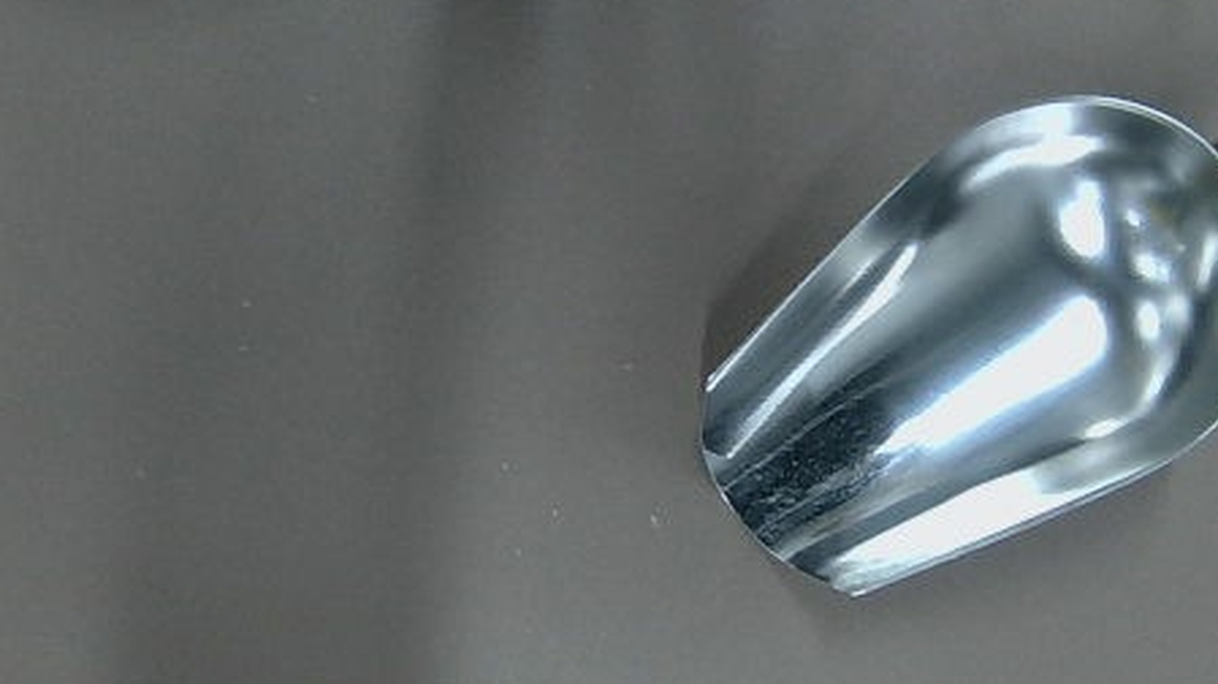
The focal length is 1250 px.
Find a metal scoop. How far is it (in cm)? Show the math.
Position in the image: (999, 348)
Edge pixels: (1053, 101), (1201, 439)
Apparent size = sqrt((1201 - 1053)^2 + (439 - 101)^2) = 369 px
True size ≈ 9.4 cm
Depth = focal length * true size / apparent size = 1250 * 9.4 / 369 = 31.8 cm
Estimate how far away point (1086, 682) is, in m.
0.354
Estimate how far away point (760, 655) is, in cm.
35.0
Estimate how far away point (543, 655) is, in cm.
34.7
